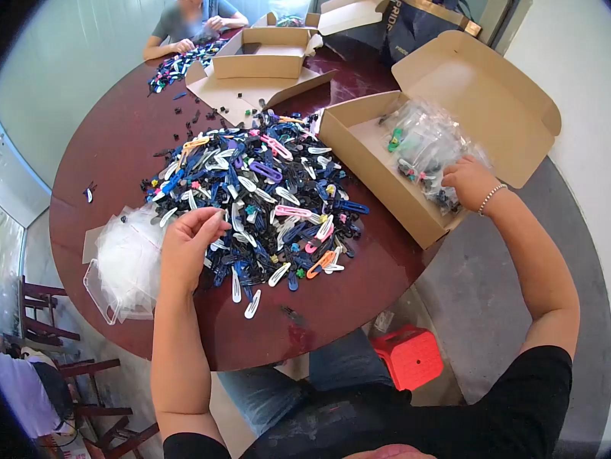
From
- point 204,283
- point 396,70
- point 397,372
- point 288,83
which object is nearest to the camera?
point 204,283

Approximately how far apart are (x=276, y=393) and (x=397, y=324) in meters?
1.034

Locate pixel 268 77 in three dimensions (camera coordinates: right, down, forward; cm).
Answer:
(-11.9, -44.6, 58.6)

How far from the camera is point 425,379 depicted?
31.32 inches

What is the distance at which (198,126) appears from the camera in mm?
505

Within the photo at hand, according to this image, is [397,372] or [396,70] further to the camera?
[397,372]

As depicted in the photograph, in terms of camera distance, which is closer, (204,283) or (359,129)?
(204,283)

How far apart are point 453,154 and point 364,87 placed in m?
0.709

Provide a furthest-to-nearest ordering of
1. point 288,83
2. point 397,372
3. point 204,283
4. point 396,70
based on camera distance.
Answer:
point 397,372, point 288,83, point 396,70, point 204,283

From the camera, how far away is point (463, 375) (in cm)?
90.7

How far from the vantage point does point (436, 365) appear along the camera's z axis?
828mm

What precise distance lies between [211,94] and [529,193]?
2.861 feet

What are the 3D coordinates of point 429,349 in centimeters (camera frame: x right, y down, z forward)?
(56.2, 55.6, 87.1)

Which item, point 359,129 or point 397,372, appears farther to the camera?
point 397,372

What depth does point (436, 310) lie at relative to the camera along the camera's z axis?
1051 mm

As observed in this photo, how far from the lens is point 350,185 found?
44.6 cm

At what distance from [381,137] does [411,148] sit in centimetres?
8.0

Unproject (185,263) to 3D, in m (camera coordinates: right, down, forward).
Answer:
(-0.146, 0.040, 0.257)

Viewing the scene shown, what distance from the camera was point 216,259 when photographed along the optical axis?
360mm

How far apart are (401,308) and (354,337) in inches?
33.37

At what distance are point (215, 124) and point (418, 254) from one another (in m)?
0.536

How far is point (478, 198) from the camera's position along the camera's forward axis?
282mm

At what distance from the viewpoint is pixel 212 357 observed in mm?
327
